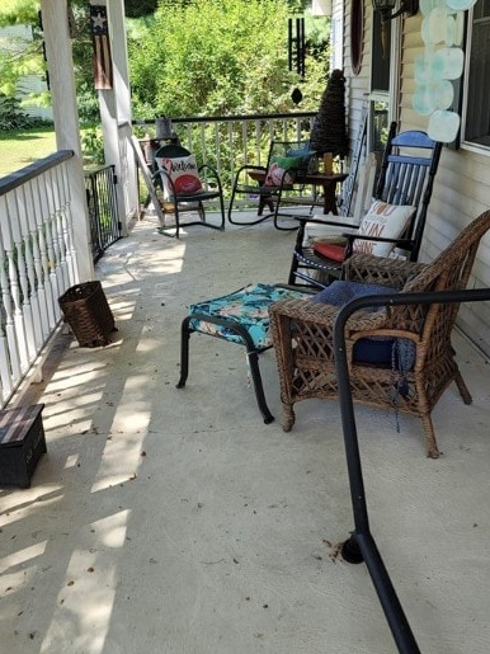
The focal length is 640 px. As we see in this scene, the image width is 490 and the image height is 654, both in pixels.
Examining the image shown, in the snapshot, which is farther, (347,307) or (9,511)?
(9,511)

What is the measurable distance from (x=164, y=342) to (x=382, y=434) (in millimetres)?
1496

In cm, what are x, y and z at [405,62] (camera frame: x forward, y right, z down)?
(471, 122, -200)

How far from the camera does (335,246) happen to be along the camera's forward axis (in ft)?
12.3

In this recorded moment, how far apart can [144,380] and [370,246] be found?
1508 mm

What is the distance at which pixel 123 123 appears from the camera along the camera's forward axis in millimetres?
6866

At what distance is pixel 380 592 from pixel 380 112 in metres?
5.08

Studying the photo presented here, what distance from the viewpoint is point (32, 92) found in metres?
16.9

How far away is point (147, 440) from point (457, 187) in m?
2.37

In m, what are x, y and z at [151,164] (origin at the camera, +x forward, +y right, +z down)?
(6.93, -1.01, -1.77)

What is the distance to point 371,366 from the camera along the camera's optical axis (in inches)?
99.8

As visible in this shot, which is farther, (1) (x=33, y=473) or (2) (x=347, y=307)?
(1) (x=33, y=473)

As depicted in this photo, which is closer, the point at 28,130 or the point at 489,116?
the point at 489,116

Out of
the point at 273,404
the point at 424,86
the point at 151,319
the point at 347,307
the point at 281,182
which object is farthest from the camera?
the point at 281,182

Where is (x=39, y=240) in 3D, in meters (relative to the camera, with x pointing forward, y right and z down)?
(3.51, -1.11, -0.47)

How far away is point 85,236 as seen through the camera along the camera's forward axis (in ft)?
14.0

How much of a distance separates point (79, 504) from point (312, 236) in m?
2.30

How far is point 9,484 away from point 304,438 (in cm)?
113

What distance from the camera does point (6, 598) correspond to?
194 cm

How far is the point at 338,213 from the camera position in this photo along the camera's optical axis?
6.52 meters

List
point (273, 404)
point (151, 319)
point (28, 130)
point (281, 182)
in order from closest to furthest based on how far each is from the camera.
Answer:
point (273, 404)
point (151, 319)
point (281, 182)
point (28, 130)

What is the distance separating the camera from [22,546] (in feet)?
7.03

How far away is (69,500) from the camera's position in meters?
2.36
